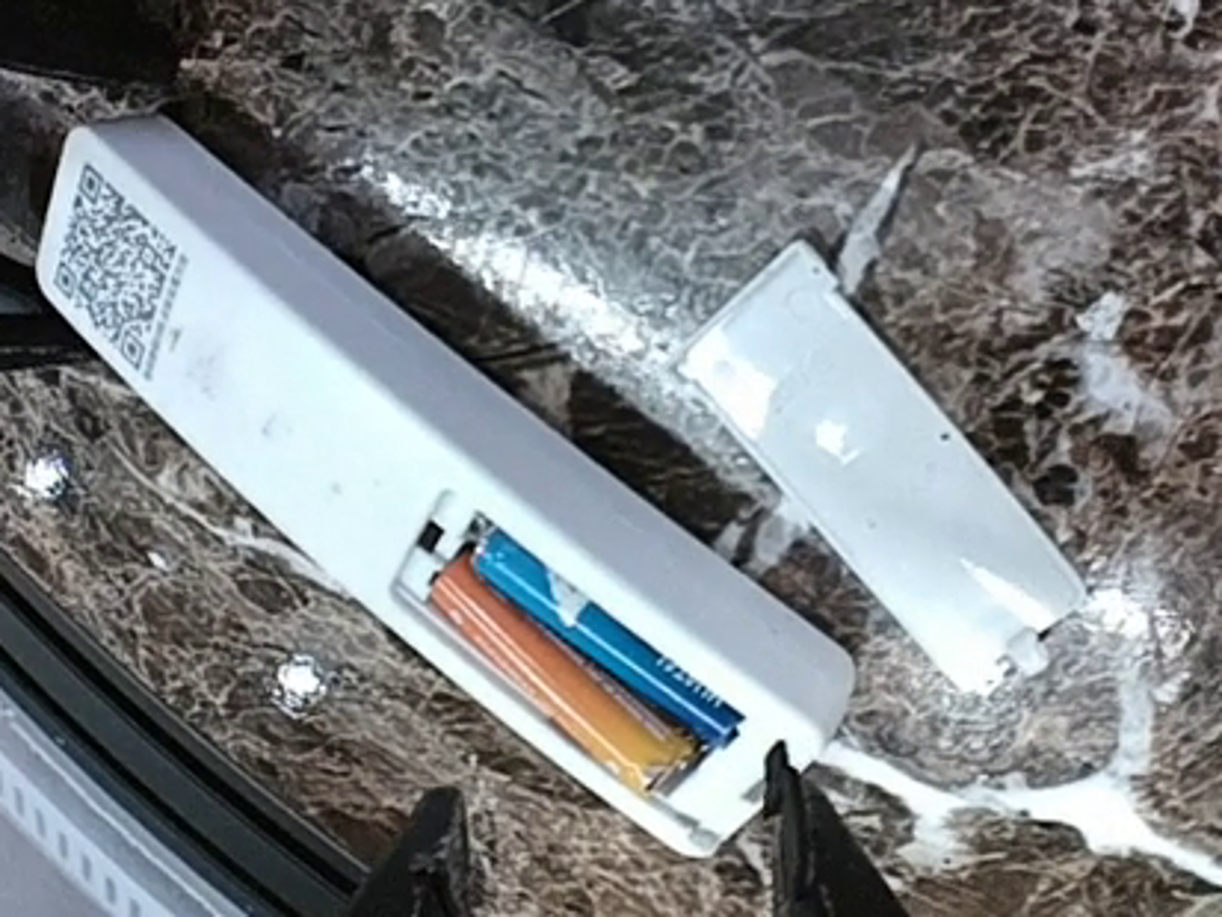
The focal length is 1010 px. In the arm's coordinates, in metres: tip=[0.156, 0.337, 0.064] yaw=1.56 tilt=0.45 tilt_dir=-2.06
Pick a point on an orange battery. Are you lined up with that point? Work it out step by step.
Orange battery: at (622, 735)
Where the gripper would land: (723, 665)
Gap right in the picture ≈ -0.013 m
Gap up in the picture ≈ -0.013 m
Picture right, in the arm's axes = (cos(yaw), sin(yaw)) = (cos(1.56), sin(1.56)) = (0.011, 1.000)
Picture up, in the arm's axes = (-sin(yaw), cos(yaw)) = (-1.000, 0.011)
Move = gap right * picture right + gap up * picture up = -0.013 * (0.011, 1.000) + (-0.013) * (-1.000, 0.011) = (0.013, -0.013) m
Goal = tip + move = (0.156, 0.337) + (0.013, -0.013) = (0.169, 0.324) m
Length of the move = sqrt(0.013^2 + (-0.013)^2) = 0.018 m
Lined up (within 0.02 m)? 0.018 < 0.02, so yes
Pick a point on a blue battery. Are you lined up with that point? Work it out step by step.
Blue battery: at (542, 596)
Where the gripper would land: (723, 665)
Gap right in the picture ≈ -0.025 m
Gap up in the picture ≈ 0.005 m
Picture right, in the arm's axes = (cos(yaw), sin(yaw)) = (cos(1.56), sin(1.56)) = (0.011, 1.000)
Picture up, in the arm's axes = (-sin(yaw), cos(yaw)) = (-1.000, 0.011)
Move = gap right * picture right + gap up * picture up = -0.025 * (0.011, 1.000) + 0.005 * (-1.000, 0.011) = (-0.005, -0.025) m
Goal = tip + move = (0.156, 0.337) + (-0.005, -0.025) = (0.151, 0.312) m
Length of the move = sqrt((-0.005)^2 + (-0.025)^2) = 0.025 m
Lined up (within 0.02 m)? 0.025 >= 0.02, so no
